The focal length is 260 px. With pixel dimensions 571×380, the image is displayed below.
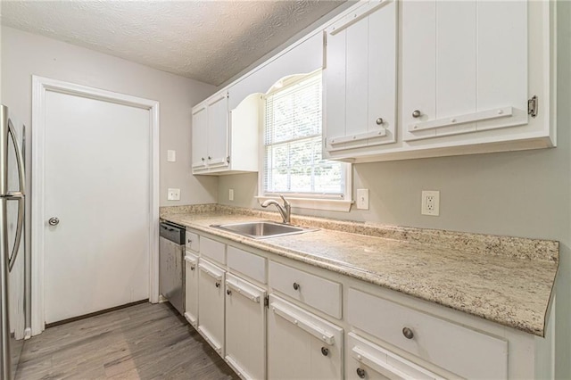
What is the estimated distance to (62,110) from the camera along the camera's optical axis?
230cm

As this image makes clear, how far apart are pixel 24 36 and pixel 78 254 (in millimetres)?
1882

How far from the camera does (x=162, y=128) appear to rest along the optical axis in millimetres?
2799

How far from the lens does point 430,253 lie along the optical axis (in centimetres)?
116

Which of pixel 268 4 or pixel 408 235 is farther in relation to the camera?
pixel 268 4

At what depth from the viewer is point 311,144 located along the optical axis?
206cm

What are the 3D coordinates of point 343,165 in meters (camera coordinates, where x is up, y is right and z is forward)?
(0.17, 0.40, 1.75)

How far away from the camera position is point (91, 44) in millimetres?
2287

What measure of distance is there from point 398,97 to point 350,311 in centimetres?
92

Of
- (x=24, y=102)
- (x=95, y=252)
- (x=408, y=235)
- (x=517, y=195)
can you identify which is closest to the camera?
(x=517, y=195)

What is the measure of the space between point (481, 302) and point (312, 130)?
1.60m

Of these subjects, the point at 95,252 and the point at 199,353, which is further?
the point at 95,252

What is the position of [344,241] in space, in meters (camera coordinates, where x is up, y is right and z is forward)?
(-0.28, 0.33, 1.42)

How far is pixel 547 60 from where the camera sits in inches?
31.1

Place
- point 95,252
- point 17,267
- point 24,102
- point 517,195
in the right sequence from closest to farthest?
point 517,195
point 17,267
point 24,102
point 95,252

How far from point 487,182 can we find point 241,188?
2.15 m

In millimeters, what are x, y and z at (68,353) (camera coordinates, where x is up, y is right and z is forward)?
(-1205, -1599, 1897)

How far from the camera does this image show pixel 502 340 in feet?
2.06

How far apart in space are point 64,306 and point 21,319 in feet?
1.17

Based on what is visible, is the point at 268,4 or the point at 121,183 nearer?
the point at 268,4

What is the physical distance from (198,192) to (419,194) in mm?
2440

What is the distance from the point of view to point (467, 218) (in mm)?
1204

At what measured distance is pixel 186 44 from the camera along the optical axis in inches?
89.2
